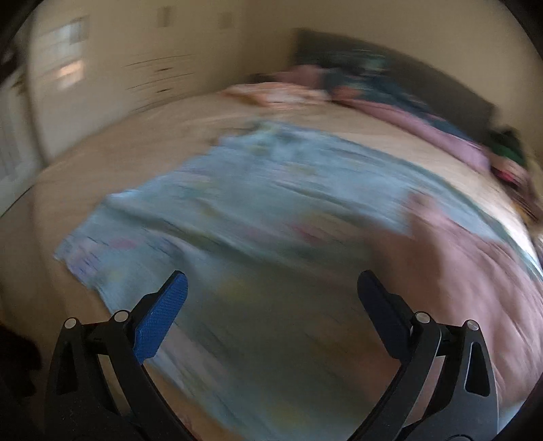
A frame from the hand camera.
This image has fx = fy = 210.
Based on this photo, what's the distance between the spot at [97, 266] and the spot at [223, 257] (mm)?
Somewhere around 156 millimeters.

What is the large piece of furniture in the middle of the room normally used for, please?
Sleeping or resting.

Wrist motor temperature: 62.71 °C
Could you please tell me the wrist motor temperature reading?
62.71 °C

Which is nearest the camera out of the spot at [199, 169] and the light blue cartoon-print sheet at pixel [255, 204]?
Should be the light blue cartoon-print sheet at pixel [255, 204].

distance from the light blue cartoon-print sheet at pixel [255, 204] to the spot at [225, 175] (mm)?
Around 90 millimeters.

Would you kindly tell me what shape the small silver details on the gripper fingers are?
They are small and round.

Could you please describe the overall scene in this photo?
The photo shows a bedroom, with a pale blue patterned sheet spread over a bed and a crumpled pinkish cloth lying on the right. More fabric is piled near a dark headboard at the back, and pale cabinets or drawers stand to the left. Two dark gripper fingers with blue parts reach in from the bottom edge, and much of the view is blurry.

